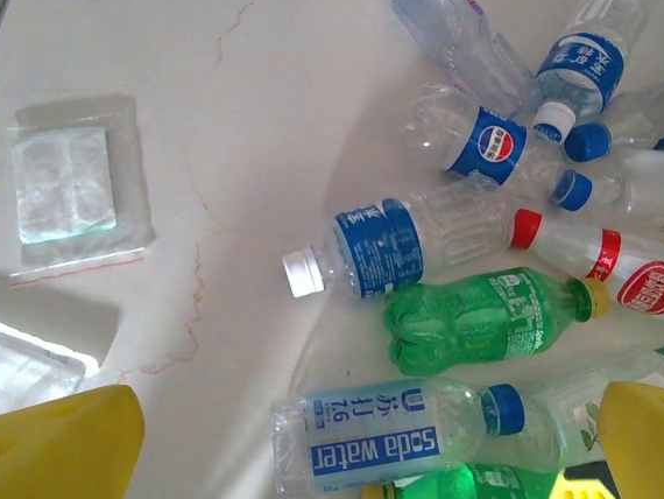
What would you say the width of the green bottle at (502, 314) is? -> About 5.7 cm.
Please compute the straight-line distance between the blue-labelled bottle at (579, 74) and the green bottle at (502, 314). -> My estimate is 20.6 cm.
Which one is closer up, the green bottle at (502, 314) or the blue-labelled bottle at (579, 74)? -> The nearer one is the green bottle.
